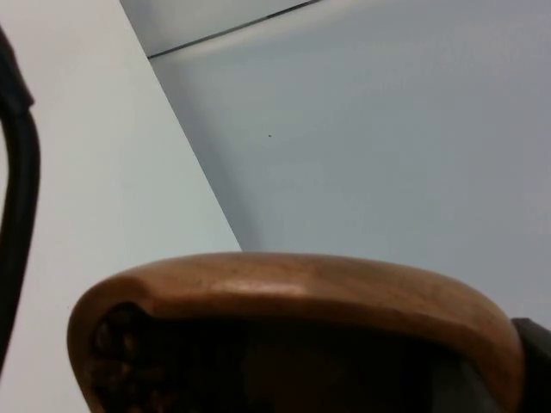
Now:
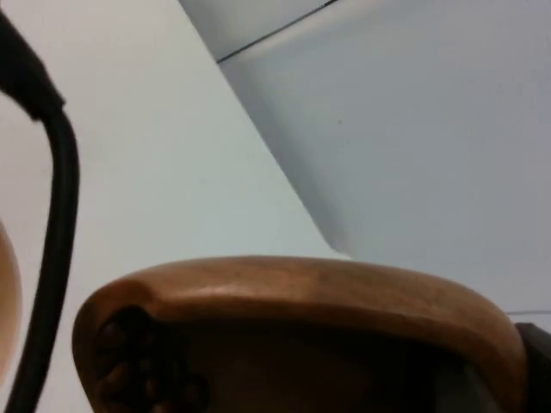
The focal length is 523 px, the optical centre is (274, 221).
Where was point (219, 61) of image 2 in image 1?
[150, 57]
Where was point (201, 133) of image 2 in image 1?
[129, 131]
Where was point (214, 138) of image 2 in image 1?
[142, 137]
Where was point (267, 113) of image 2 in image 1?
[195, 117]
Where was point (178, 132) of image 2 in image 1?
[105, 127]
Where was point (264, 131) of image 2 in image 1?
[191, 134]
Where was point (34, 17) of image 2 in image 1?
out of view
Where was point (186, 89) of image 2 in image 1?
[116, 82]
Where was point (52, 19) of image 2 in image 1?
out of view
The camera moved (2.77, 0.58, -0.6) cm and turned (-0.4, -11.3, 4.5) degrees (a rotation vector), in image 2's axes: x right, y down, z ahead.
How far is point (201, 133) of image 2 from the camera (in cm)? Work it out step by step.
In image 1: (129, 131)
Lens distortion: small
Corrected for the turn = (129, 131) rotated by (0.4, 11.3, -4.5) degrees = (229, 138)
Shift in x = 229 - 201 = 28 px
Pixels from centre = 229 - 274 = -45 px
Depth = (focal length × move right - pixels from centre × move ahead) / shift = (523 × 2.77 - (-45) × (-0.6)) / 28 = (1448.71 - 27) / 28 = 1421.71 / 28 = 50.8 cm
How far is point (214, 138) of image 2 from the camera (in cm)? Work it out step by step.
In image 1: (142, 137)
Lens distortion: small
Corrected for the turn = (142, 137) rotated by (0.4, 11.3, -4.5) degrees = (242, 142)
Shift in x = 242 - 214 = 28 px
Pixels from centre = 242 - 274 = -32 px
Depth = (focal length × move right - pixels from centre × move ahead) / shift = (523 × 2.77 - (-32) × (-0.6)) / 28 = (1448.71 - 19.2) / 28 = 1429.51 / 28 = 51.1 cm
